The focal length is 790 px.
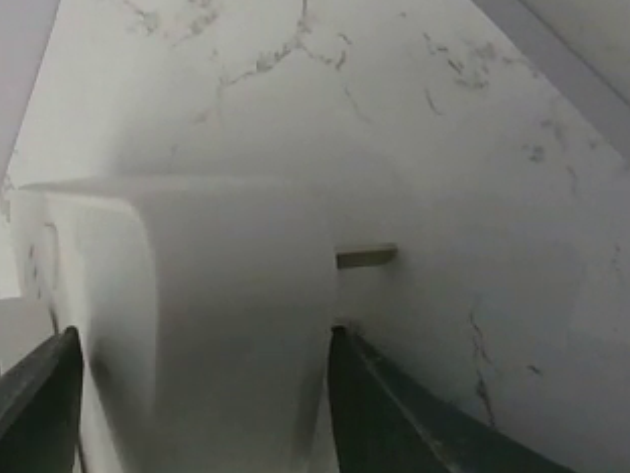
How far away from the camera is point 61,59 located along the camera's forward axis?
10.87 inches

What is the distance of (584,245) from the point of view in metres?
0.12

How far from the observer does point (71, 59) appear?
0.884ft

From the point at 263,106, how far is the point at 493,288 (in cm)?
7.4

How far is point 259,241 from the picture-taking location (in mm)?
116

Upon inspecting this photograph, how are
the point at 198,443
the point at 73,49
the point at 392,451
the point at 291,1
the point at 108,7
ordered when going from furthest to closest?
the point at 73,49, the point at 108,7, the point at 291,1, the point at 198,443, the point at 392,451

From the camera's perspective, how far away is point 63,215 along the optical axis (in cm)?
15.2

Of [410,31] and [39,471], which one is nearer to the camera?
[39,471]

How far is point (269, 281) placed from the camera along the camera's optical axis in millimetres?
116

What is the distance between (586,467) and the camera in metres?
0.12

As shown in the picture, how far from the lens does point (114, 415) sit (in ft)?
0.42

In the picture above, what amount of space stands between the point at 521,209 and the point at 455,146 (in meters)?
0.02

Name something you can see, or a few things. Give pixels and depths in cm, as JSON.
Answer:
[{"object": "white plug block", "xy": [211, 302], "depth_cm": 11.1}, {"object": "metal prong", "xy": [366, 253], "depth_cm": 14.9}]

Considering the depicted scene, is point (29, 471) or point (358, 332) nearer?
point (29, 471)

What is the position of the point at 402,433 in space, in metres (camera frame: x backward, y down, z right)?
(-0.096, 0.024, 0.010)

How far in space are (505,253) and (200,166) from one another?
0.09 m

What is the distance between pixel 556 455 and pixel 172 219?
0.07 m

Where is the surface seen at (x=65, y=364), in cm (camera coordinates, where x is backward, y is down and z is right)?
(-12.4, 2.1, -4.0)
